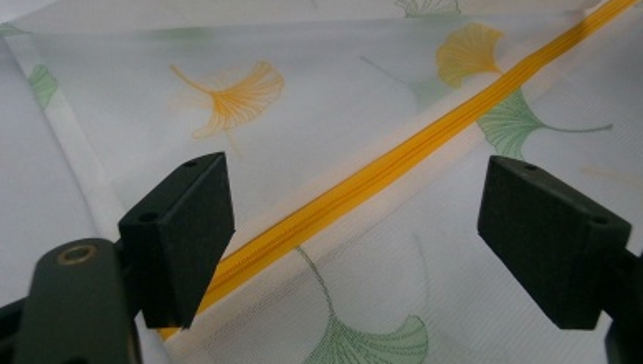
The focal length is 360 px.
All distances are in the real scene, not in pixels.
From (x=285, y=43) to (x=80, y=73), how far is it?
0.10 metres

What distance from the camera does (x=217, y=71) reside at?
0.602 ft

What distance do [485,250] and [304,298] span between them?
0.230 ft

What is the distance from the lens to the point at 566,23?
7.80 inches

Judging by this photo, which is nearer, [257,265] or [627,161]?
[257,265]

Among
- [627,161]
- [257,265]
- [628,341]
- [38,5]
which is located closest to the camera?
[628,341]

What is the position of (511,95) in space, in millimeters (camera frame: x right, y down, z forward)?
(93, -43, 173)

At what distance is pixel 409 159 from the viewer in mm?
155

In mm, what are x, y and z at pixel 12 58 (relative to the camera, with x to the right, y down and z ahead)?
(-160, -64, 190)

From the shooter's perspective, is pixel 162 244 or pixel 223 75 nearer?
pixel 162 244

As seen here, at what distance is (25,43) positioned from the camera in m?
0.20

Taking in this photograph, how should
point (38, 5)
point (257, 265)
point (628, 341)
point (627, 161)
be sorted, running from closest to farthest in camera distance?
1. point (628, 341)
2. point (257, 265)
3. point (627, 161)
4. point (38, 5)

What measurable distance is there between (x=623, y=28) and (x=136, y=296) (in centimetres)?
26.5

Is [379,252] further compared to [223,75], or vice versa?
[223,75]

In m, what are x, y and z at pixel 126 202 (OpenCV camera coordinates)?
(-0.078, 0.008, 0.145)

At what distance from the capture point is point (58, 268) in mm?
63

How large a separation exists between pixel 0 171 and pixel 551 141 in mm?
240

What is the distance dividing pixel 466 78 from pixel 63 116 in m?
0.19

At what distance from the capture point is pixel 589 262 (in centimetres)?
7.0

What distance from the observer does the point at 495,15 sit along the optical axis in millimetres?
202

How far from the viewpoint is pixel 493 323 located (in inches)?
4.72

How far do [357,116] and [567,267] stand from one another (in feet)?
0.36

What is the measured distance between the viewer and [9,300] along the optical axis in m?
0.12
